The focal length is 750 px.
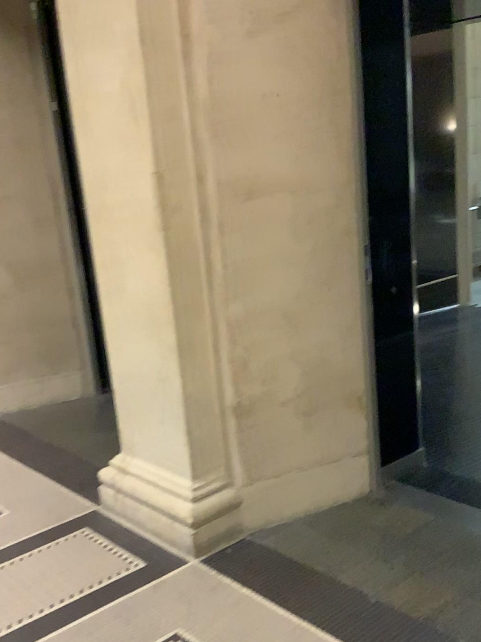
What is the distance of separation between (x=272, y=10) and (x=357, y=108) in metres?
0.50

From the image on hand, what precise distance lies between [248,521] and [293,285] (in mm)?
993

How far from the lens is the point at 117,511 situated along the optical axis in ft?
11.1

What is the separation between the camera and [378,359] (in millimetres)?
3259

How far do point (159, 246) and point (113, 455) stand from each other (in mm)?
1514

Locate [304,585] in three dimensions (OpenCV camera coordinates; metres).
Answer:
(0.23, 0.94, 2.66)

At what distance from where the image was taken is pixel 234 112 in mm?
2809

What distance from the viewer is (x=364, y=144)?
9.99ft

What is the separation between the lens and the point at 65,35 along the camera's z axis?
3.05m

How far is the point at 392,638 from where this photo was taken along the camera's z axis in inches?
91.3

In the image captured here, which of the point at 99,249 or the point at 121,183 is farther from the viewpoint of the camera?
the point at 99,249

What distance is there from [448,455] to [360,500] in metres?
0.63

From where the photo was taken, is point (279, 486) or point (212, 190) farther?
point (279, 486)

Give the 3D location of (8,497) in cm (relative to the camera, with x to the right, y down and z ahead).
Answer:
(-113, 85, 366)

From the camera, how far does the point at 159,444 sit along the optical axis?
10.4 ft

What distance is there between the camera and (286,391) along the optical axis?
10.1ft

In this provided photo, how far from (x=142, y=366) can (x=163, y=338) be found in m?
0.19

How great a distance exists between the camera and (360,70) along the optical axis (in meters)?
2.99

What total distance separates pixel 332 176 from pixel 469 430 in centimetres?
151

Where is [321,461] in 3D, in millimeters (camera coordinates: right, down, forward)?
(350, 605, 3215)
